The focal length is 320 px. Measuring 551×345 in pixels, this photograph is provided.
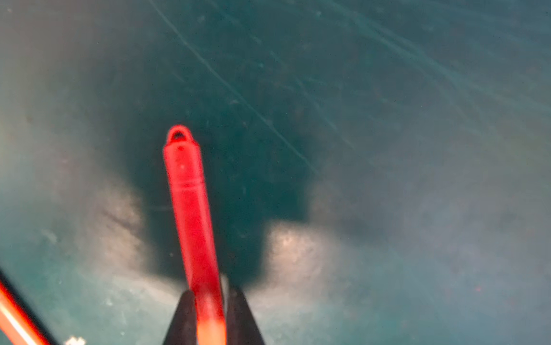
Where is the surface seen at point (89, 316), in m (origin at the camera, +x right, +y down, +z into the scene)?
(-0.059, 0.043, 0.098)

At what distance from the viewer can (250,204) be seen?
0.297ft

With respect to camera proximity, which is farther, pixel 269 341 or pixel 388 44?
pixel 269 341

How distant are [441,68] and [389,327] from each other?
74mm

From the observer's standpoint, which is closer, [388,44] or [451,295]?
[388,44]

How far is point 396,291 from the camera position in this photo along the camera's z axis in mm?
110

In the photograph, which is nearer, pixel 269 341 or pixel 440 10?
pixel 440 10

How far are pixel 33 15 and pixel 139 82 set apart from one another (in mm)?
29

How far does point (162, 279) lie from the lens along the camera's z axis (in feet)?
0.316

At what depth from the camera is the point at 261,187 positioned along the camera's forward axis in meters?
0.089

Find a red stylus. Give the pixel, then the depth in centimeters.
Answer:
(189,197), 8.2 centimeters

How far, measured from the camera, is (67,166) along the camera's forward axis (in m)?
0.077

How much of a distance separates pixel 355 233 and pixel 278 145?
0.033 meters

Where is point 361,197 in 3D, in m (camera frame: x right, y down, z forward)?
(0.022, 0.005, 0.095)

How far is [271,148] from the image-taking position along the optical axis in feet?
0.279

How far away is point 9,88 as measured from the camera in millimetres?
67

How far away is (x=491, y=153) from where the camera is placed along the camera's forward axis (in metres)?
0.095

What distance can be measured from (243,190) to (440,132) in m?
0.051
